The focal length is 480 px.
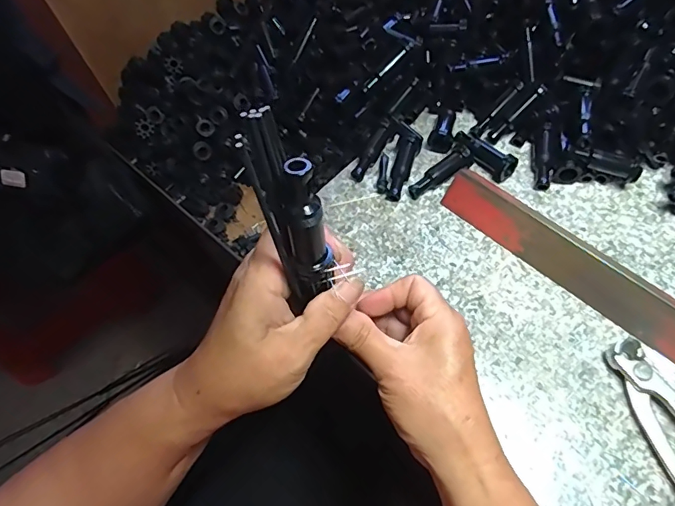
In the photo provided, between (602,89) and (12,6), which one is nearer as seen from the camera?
(12,6)

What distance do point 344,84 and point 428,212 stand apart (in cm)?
15.9

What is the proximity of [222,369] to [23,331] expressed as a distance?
136.4cm

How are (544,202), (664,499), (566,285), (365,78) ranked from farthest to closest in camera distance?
(365,78) → (544,202) → (566,285) → (664,499)

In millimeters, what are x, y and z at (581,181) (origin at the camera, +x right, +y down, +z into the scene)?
(230, -67, 435)

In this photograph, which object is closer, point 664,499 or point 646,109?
point 664,499

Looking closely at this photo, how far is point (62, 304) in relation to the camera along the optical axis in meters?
1.371

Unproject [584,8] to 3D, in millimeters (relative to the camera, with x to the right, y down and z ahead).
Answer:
(242, -239, 452)

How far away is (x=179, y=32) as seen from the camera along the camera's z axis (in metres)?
0.537

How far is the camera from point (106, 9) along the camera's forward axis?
0.492 meters

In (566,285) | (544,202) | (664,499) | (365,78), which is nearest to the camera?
(664,499)

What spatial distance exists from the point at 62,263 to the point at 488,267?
422 mm

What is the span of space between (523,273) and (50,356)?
1.397m

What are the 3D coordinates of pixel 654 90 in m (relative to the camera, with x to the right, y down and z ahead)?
(0.284, -0.145, 0.411)

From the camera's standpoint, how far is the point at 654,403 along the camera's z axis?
331 millimetres

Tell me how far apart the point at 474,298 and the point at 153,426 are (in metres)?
0.251

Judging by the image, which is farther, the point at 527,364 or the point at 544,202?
the point at 544,202

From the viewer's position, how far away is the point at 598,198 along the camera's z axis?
0.426m

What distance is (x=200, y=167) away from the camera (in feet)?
1.658

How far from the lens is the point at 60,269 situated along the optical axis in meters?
0.510

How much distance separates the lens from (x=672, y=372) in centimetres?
34.0

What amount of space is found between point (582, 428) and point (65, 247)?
500 millimetres

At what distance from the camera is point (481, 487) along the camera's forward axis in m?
0.241
